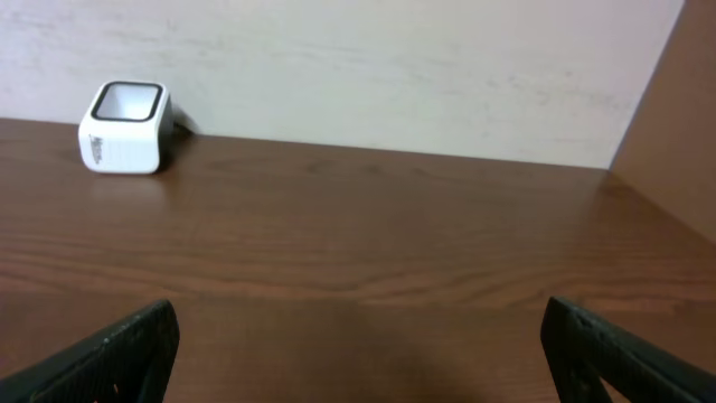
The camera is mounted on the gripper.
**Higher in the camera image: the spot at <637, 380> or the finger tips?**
the finger tips

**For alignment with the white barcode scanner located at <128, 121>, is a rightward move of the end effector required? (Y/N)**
N

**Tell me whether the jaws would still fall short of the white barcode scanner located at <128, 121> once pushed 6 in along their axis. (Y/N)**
Y

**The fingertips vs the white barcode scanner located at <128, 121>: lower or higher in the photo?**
lower

